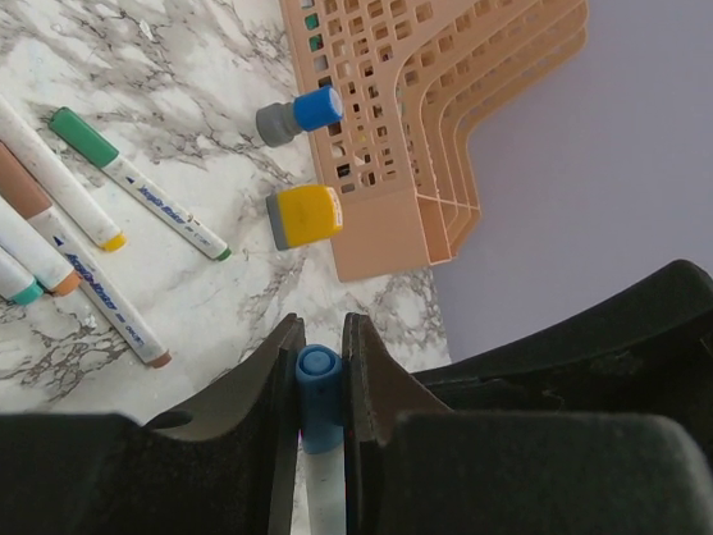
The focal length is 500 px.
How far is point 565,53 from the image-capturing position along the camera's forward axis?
65.1cm

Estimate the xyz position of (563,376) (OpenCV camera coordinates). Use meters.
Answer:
(0.062, 0.033, 0.152)

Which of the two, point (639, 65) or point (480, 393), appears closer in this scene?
point (480, 393)

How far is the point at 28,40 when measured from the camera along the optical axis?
0.226m

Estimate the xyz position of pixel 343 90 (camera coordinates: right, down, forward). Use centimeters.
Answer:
(-1.2, -16.3, 45.9)

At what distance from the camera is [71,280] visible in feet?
0.688

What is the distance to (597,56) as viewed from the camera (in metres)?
0.675

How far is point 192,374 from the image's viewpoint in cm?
27.9

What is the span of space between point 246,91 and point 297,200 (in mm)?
99

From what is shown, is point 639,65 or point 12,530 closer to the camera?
point 12,530

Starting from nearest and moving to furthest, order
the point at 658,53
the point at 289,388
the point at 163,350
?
the point at 289,388
the point at 163,350
the point at 658,53

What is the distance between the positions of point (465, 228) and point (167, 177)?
514 mm

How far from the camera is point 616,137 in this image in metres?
0.673

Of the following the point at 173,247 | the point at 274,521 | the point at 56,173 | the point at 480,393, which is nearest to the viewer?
the point at 274,521

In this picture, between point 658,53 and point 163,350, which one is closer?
point 163,350

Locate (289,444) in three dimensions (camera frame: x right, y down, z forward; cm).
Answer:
(-1.4, 3.6, 10.3)

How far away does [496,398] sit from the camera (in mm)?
156

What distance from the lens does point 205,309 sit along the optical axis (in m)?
0.298

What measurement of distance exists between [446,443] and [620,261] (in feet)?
2.426

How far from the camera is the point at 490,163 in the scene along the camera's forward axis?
740 mm

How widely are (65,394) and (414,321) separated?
0.476 m

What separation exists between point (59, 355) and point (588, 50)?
0.724 meters

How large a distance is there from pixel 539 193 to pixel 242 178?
19.59 inches
